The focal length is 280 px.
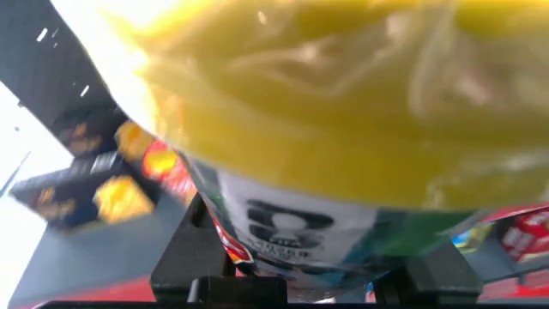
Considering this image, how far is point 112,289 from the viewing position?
14.02 inches

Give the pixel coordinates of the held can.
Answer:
(300, 227)

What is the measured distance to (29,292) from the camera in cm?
36.9

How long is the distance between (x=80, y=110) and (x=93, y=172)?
0.187 meters

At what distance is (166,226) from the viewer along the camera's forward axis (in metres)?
0.411

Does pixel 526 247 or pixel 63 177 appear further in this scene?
pixel 526 247

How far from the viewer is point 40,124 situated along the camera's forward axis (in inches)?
19.51

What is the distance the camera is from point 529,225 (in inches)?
24.49

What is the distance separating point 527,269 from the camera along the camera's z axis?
2.048ft

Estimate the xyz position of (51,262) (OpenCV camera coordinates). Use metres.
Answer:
(-0.314, 0.146, 0.397)

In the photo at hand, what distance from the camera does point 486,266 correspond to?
66.3 cm

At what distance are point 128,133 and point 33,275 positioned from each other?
24.1 cm

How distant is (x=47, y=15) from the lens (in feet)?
1.282

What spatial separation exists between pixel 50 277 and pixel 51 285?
14 millimetres

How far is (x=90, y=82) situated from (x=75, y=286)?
1.011ft

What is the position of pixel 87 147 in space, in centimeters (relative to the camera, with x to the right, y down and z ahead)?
(-32.9, -2.0, 49.5)

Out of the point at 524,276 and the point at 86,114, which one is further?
the point at 524,276

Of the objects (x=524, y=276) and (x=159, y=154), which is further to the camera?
(x=524, y=276)
